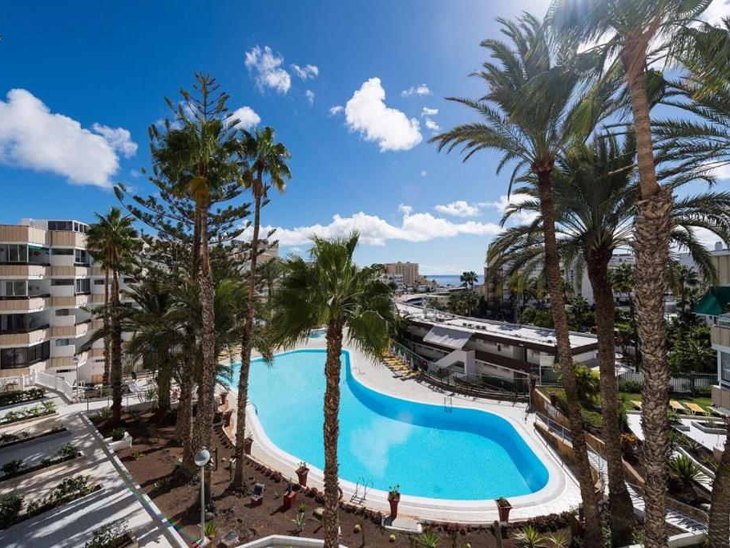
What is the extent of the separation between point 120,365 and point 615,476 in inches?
684

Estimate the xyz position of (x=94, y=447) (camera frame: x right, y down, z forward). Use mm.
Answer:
(-10044, 6409, 12169)

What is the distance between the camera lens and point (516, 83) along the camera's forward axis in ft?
26.9

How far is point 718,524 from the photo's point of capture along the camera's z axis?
6.69 m

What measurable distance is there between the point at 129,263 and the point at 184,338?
9292mm

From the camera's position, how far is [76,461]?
1122 centimetres

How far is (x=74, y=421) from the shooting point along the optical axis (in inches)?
562

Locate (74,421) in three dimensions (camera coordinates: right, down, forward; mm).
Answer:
(-12669, 6414, 14271)

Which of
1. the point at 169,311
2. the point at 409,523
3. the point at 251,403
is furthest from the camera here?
the point at 251,403

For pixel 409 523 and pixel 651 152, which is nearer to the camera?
pixel 651 152

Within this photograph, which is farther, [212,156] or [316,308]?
[212,156]

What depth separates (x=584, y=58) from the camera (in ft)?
21.9

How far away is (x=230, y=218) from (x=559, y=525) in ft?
56.2

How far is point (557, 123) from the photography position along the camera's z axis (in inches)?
314

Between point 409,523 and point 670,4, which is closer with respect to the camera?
point 670,4

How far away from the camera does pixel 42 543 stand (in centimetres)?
760

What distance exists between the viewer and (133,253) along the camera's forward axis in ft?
60.2

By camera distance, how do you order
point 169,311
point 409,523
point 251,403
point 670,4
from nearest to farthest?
point 670,4 < point 409,523 < point 169,311 < point 251,403

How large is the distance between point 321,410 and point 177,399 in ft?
25.2

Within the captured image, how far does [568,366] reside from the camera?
787cm

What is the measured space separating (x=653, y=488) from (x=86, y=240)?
24861 mm

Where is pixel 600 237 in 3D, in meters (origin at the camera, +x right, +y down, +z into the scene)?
(6.38, -0.98, 9.30)

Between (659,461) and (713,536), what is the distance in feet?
10.7
